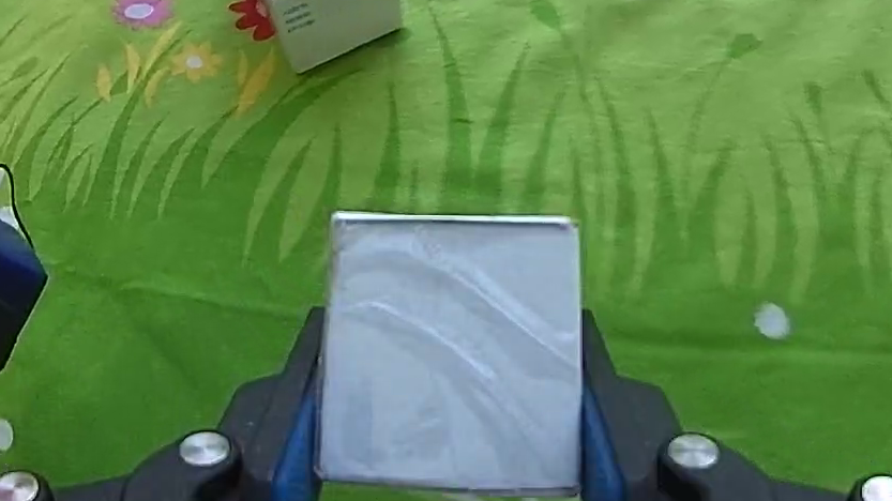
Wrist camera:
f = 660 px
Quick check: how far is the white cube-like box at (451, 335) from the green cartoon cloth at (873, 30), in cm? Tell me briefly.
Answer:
roughly 21.4 cm
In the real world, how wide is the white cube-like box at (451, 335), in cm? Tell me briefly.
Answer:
Maybe 3.9 cm.
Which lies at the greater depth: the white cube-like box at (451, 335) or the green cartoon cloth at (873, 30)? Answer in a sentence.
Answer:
The more distant is the green cartoon cloth.
